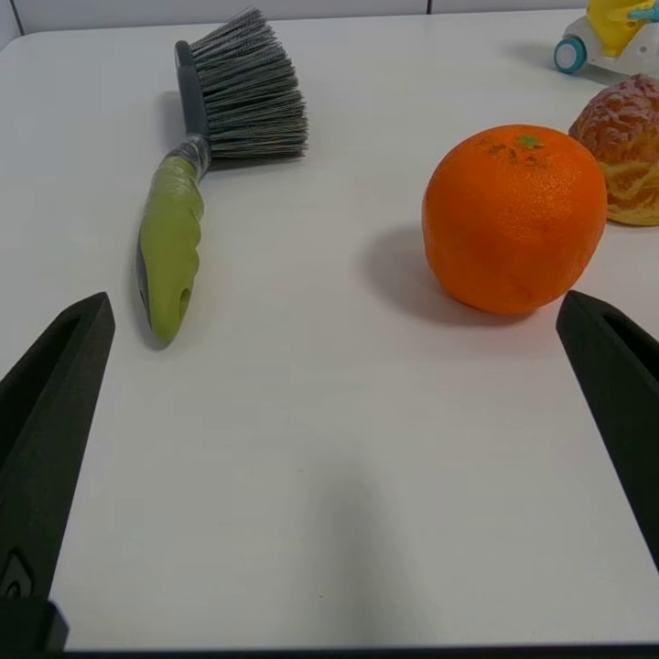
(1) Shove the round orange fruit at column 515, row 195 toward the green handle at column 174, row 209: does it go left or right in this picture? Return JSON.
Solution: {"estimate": "left"}
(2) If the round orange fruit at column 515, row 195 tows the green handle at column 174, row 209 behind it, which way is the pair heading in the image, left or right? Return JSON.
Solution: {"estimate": "right"}
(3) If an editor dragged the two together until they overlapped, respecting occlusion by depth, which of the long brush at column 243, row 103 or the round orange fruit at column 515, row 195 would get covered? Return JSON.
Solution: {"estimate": "the long brush"}
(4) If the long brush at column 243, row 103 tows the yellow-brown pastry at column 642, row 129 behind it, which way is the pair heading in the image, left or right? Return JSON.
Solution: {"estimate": "left"}
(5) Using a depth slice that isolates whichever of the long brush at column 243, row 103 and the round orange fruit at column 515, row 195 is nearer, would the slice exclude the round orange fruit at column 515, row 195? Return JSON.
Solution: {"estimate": "no"}
